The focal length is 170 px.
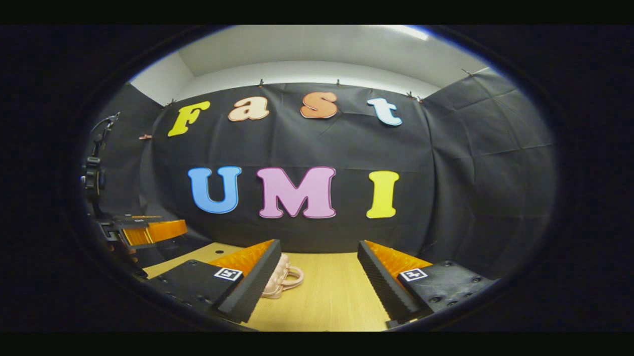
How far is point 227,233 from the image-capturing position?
28.98 inches

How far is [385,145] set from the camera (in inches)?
30.49

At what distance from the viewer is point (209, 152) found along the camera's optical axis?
0.72m

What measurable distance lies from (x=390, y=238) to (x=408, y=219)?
164 millimetres

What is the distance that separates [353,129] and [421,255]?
3.253ft

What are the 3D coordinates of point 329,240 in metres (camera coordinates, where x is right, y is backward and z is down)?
(0.066, -0.755, 0.364)

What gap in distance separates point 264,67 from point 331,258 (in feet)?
5.51

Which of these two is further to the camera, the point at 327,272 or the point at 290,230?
the point at 290,230

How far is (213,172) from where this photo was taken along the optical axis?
0.72 metres

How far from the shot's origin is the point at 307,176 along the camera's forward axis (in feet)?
2.45

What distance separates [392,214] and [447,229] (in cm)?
39.2

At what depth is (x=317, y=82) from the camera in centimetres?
83.5

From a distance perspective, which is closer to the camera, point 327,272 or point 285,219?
point 327,272

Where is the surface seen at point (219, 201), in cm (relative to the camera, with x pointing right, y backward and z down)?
(-52.4, -72.5, 13.8)

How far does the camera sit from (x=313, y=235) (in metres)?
0.75

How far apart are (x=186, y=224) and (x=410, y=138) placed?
4.759ft

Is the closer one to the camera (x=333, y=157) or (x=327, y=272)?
(x=327, y=272)

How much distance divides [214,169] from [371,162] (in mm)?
825

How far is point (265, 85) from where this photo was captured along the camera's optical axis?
784 millimetres

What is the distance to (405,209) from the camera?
0.76 metres

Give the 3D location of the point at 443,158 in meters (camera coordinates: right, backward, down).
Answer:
(0.768, -0.733, -0.141)
